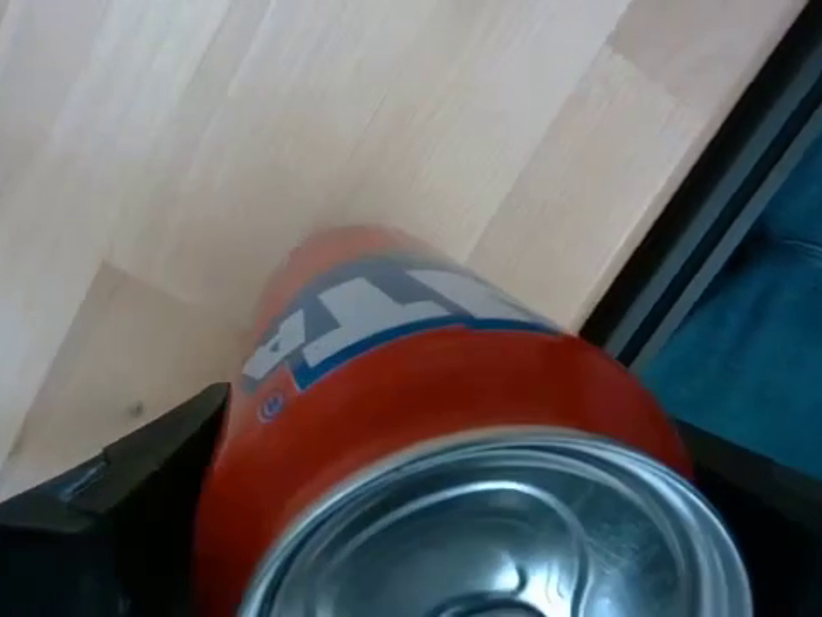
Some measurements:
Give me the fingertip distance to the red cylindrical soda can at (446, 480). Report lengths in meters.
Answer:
about 0.048 meters
